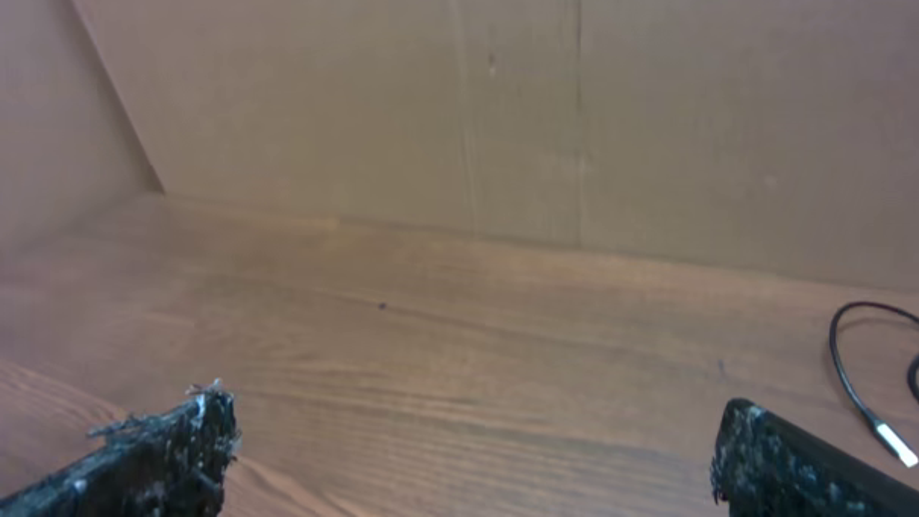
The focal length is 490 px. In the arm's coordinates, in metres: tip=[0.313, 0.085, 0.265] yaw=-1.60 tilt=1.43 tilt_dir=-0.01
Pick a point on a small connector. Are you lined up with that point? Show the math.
Small connector: at (887, 435)
Spot straight below the gripper: below the image
Error right in the image ≈ 0.271 m
Error up in the image ≈ 0.166 m
Image right, in the arm's axes = (cos(yaw), sin(yaw)) = (cos(-1.60), sin(-1.60)) = (-0.029, -1.000)
Image up, in the arm's axes = (-sin(yaw), cos(yaw)) = (1.000, -0.029)
Move = error right * image right + error up * image up = 0.271 * (-0.029, -1.000) + 0.166 * (1.000, -0.029) = (0.158, -0.276) m
Goal = tip + move = (0.313, 0.085) + (0.158, -0.276) = (0.471, -0.191) m
Length of the move = sqrt(0.158^2 + (-0.276)^2) = 0.318 m
Lined up (within 0.02 m)? 0.318 >= 0.02, so no
